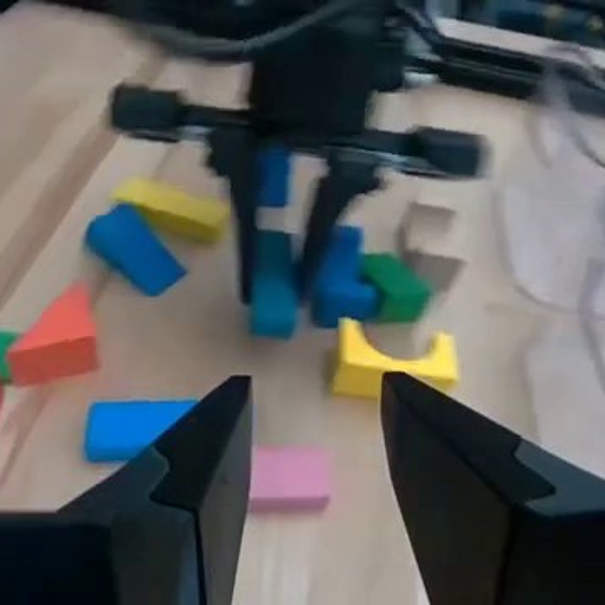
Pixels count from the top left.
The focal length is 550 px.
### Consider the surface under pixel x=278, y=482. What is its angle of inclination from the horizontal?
~1°

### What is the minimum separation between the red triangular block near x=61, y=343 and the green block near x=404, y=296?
~15.8 centimeters

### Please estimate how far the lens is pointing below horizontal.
~47°

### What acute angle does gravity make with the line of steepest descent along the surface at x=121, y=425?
~87°

